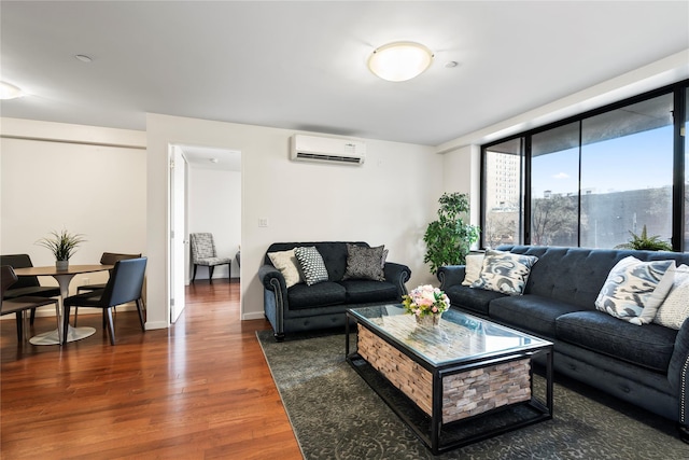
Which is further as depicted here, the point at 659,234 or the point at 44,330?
the point at 44,330

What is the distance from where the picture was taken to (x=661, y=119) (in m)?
2.68

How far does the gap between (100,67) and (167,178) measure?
129cm

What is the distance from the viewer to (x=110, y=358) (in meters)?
2.72

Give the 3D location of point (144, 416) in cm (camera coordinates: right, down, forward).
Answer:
(-123, 115, 189)

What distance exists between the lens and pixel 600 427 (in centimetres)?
175

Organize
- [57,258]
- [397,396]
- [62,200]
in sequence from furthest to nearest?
[62,200] → [57,258] → [397,396]

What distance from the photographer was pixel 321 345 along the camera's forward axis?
3.01 meters

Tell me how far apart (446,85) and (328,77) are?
1.07 meters

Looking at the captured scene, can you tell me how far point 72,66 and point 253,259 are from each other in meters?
2.47

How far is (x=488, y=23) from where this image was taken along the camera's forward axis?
1.94 meters

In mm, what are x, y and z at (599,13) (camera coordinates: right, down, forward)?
(1537, -1306, 1853)

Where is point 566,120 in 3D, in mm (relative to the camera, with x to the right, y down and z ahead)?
(2442, -1206, 3371)

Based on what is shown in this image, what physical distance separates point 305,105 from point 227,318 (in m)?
2.78

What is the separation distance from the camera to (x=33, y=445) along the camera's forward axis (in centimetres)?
163

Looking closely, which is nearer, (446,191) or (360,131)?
(360,131)

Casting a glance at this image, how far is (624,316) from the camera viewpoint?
2.07 metres

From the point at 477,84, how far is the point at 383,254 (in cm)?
212

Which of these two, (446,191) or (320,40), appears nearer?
(320,40)

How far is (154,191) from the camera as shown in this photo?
3.53m

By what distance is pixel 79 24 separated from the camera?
199 centimetres

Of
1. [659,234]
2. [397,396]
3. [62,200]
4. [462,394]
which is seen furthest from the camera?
[62,200]

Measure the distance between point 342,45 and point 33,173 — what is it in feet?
14.6
